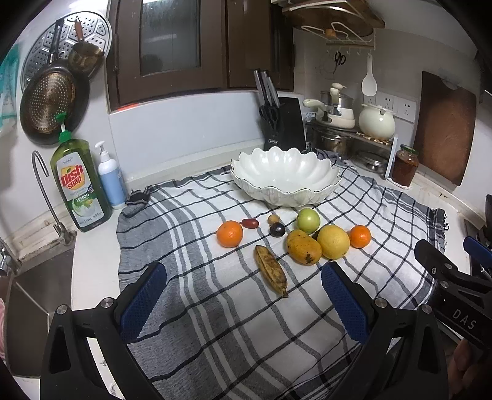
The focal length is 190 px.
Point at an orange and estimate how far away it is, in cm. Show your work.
Pixel: (229, 232)
Edge pixels: (216, 234), (243, 234)
Apparent size = 243 − 216 = 27 px
Physical size ≈ 4.5 cm
Distance = focal length × physical size ÷ apparent size = 190 × 4.5 ÷ 27 = 31.7 cm
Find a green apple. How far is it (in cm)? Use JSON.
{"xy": [308, 218], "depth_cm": 33.3}
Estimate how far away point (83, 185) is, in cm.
31.5
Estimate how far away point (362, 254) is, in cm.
29.8
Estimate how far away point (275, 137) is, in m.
0.630
